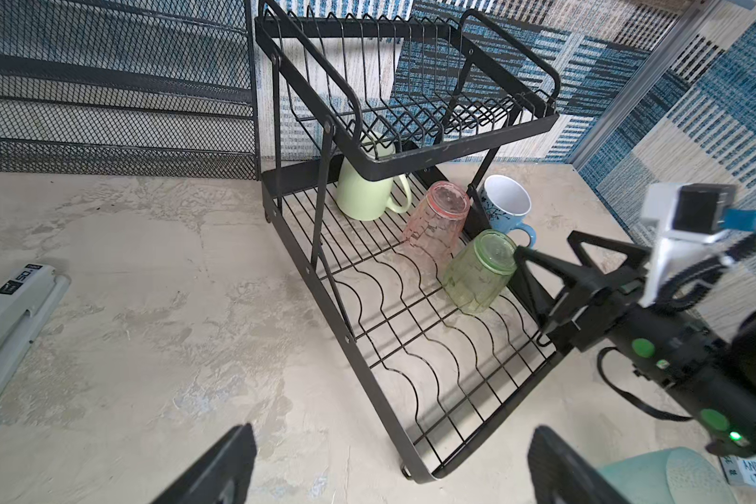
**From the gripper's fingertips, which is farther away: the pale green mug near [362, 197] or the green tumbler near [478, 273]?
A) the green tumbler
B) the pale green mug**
B)

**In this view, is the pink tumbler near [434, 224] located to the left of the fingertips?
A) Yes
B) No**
B)

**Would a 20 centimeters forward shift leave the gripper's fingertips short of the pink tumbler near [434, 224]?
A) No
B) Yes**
B)

